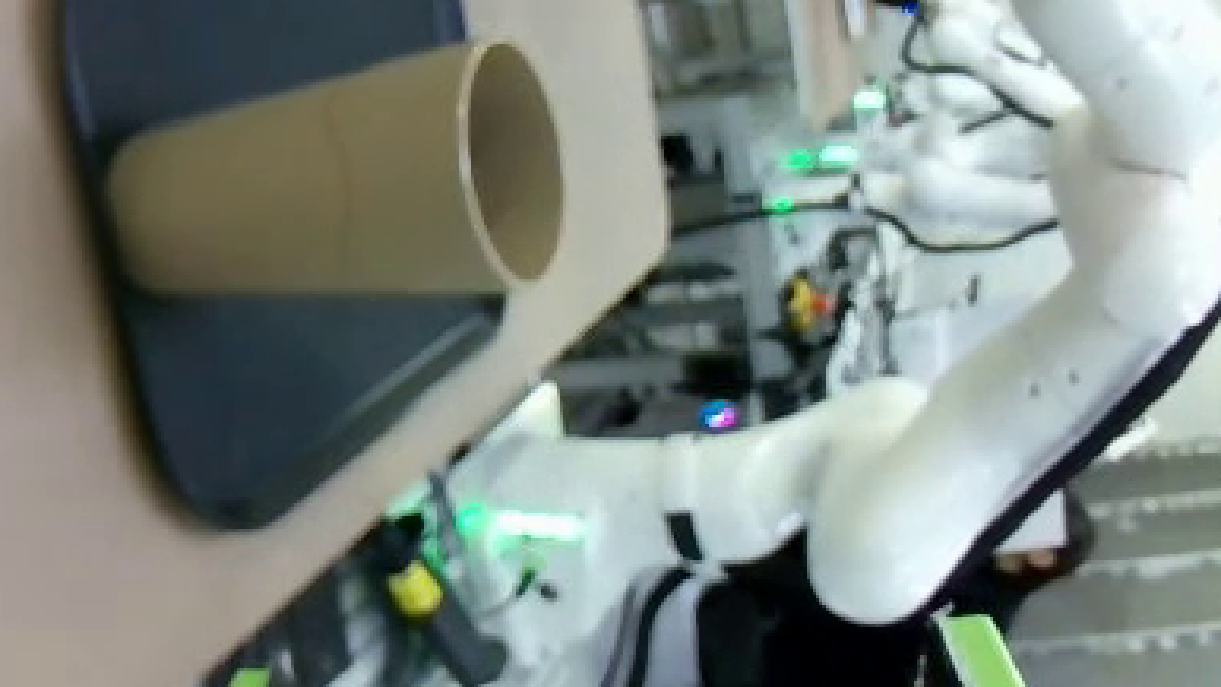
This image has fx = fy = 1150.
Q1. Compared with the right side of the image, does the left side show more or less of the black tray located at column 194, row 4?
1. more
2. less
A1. 1. more

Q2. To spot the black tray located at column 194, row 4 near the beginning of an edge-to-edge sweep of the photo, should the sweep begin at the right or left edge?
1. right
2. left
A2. 2. left

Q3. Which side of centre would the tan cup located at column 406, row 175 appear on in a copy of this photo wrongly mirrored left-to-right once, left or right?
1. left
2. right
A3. 2. right

